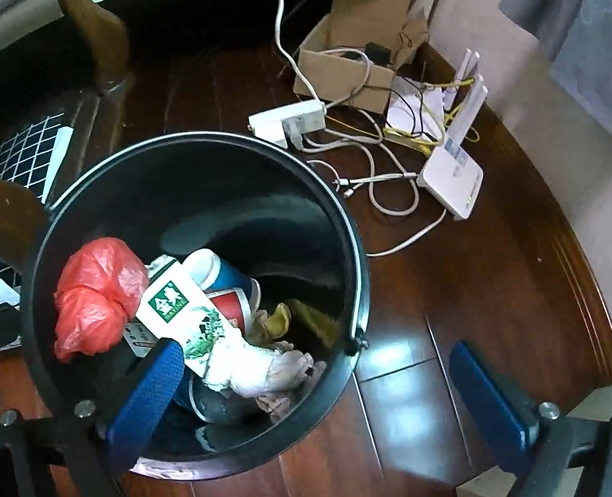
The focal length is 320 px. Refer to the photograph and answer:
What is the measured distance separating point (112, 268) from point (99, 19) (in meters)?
0.53

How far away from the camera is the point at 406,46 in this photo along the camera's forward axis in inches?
21.42

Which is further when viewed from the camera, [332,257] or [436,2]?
[436,2]

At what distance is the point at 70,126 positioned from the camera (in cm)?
45.8

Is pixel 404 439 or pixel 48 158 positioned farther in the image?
pixel 48 158

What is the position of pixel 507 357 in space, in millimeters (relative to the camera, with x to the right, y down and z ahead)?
(314, 171, 404)

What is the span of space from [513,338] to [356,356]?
40.7 centimetres

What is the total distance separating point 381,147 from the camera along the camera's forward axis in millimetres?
567

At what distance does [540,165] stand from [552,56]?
0.897ft

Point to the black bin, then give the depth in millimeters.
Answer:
(69, 203), 196 millimeters

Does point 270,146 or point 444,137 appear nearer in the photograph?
point 270,146

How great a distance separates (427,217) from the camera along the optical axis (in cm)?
50.6

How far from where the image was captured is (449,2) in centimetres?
56.0

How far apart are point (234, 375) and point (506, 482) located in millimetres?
372

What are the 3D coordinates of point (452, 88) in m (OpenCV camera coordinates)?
(0.341, -0.377, 0.625)

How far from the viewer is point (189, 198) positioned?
28.4 centimetres

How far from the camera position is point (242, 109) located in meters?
0.60

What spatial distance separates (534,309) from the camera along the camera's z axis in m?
0.44
